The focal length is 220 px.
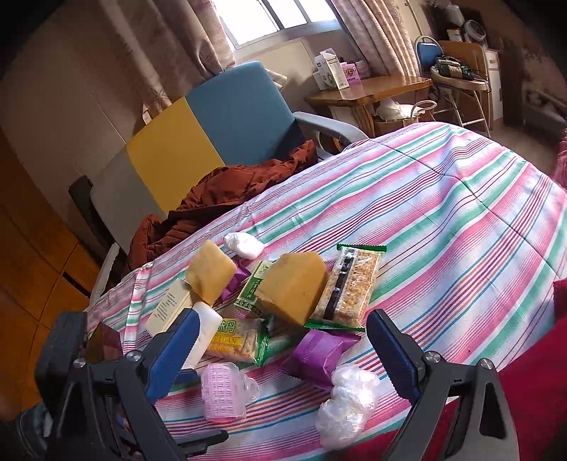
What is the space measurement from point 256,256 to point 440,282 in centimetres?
25.5

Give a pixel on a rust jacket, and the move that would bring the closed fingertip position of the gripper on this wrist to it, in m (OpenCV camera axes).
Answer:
[230,198], offset (-0.140, -0.171, 0.439)

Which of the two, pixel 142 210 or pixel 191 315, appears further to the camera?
pixel 142 210

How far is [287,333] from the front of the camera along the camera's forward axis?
0.234m

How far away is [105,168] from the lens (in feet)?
2.613

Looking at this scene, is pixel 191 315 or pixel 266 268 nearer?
pixel 191 315

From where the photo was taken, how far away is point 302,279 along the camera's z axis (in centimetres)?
22.3

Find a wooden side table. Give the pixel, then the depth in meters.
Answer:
[372, 88], 0.716 meters

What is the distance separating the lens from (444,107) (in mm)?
1016

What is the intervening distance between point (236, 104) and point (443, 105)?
1466mm

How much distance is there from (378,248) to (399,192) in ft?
0.426

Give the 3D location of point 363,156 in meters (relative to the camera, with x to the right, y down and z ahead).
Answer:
(0.171, -0.193, 0.409)

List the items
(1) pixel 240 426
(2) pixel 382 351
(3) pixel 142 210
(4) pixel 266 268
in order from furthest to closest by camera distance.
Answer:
(3) pixel 142 210 > (4) pixel 266 268 > (1) pixel 240 426 > (2) pixel 382 351

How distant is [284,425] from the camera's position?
160mm

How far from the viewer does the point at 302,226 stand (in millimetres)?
347

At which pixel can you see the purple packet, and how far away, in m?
[319, 358], 0.170 m

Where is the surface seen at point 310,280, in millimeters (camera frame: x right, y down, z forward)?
(30, 34, 230)

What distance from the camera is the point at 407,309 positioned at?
0.190 metres

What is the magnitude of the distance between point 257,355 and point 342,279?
12.5 centimetres

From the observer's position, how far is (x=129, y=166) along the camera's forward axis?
0.814 metres
